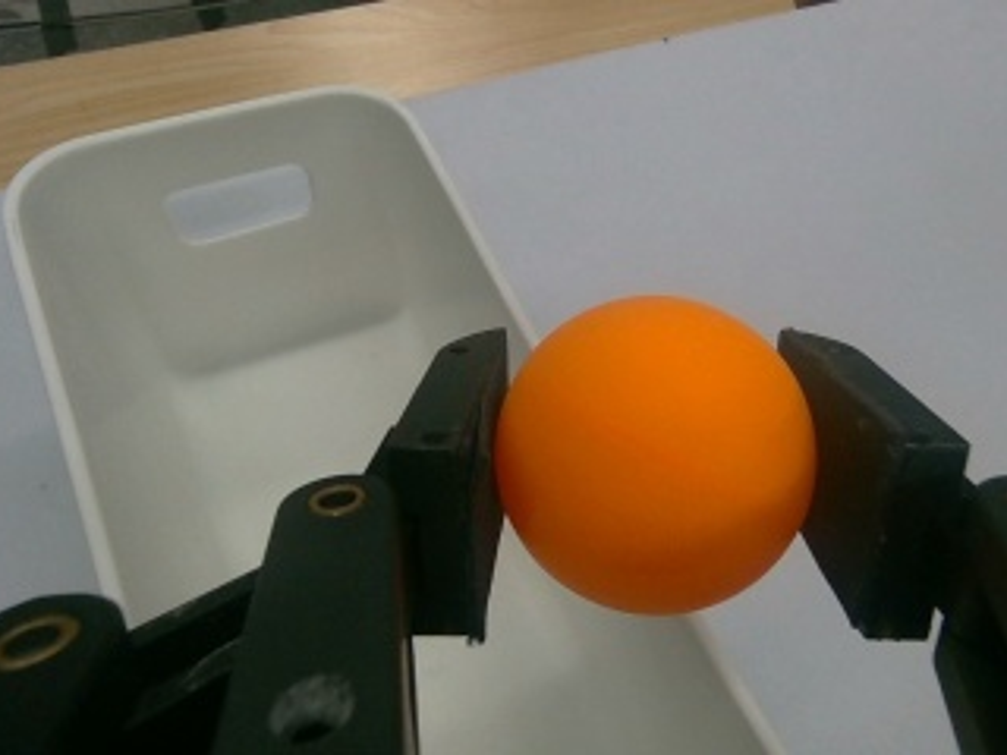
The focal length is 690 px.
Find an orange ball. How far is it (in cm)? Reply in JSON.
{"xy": [652, 445], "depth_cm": 8.1}
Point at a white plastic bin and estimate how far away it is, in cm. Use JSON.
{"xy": [256, 272], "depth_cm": 22.5}
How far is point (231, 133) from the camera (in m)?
0.186
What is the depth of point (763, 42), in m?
0.388
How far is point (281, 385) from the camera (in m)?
0.247
